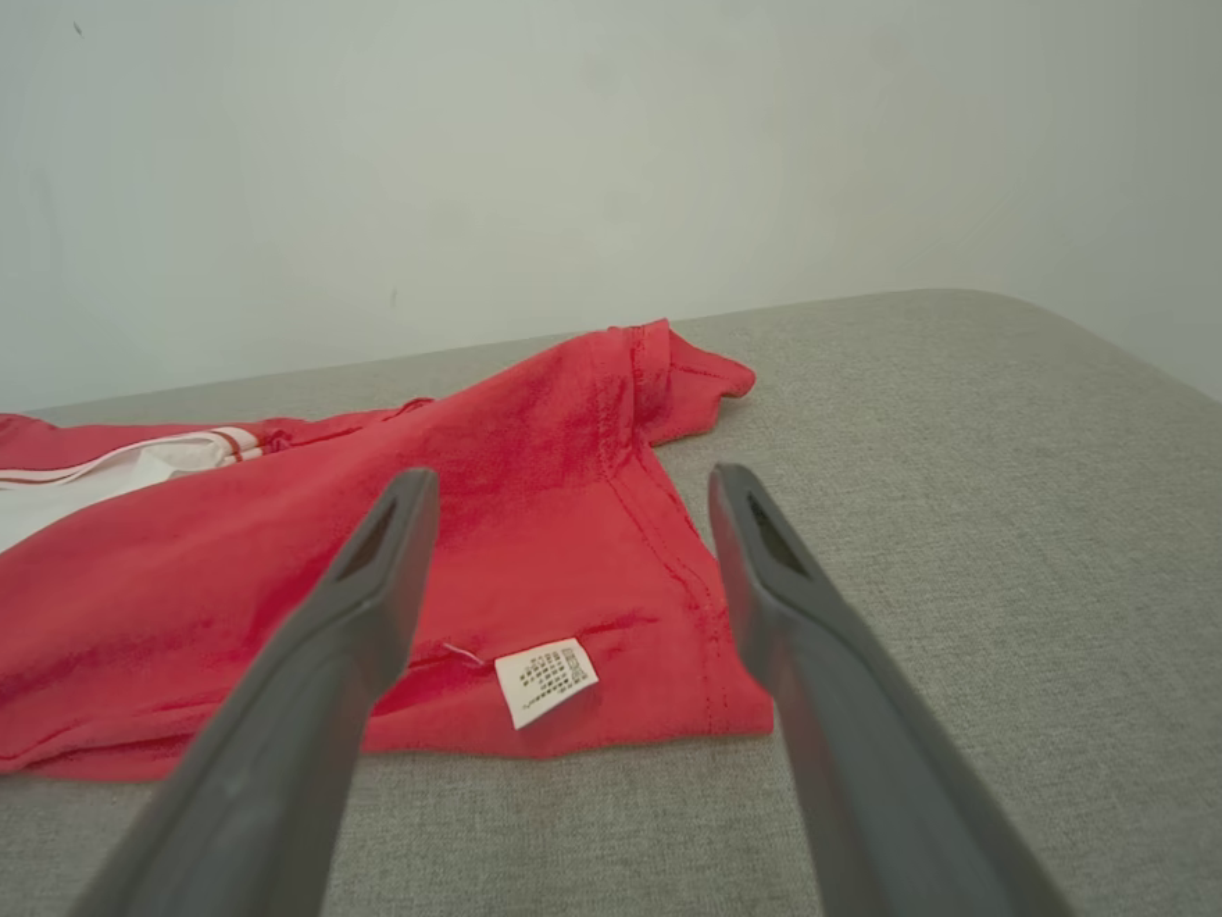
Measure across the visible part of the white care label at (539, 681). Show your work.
Real size ≈ 2.5 cm
Opposite edges: (504, 694), (589, 664)
Size in the image = √((589 - 504)² + (694 - 664)²) = 90 px
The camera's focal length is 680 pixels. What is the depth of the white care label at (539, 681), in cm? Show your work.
Depth = focal length × real size / size in the image = 680 × 2.5 / 90 = 18.9 cm
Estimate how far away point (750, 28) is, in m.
0.558
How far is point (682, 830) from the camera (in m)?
0.177
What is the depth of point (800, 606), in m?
0.081
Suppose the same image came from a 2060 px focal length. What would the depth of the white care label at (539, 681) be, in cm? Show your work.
Depth = focal length × real size / size in the image = 2060 × 2.5 / 90 = 57.2 cm
